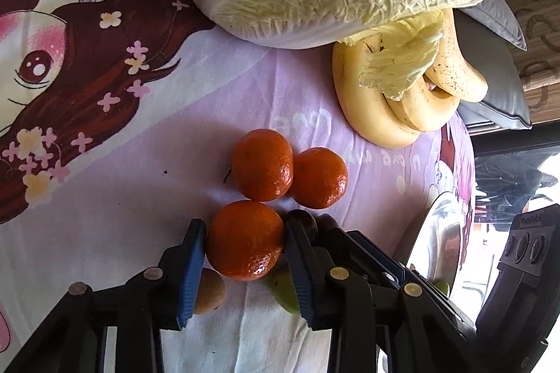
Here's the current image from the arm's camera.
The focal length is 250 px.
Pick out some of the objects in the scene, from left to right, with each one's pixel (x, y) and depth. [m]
brown round fruit: [211, 292]; 0.112 m
brown round fruit: [244, 241]; 0.110 m
brown round fruit: [262, 163]; 0.120 m
green fruit: [279, 280]; 0.136 m
brown round fruit: [320, 180]; 0.137 m
yellow banana bunch: [434, 98]; 0.165 m
silver metal plate: [435, 254]; 0.268 m

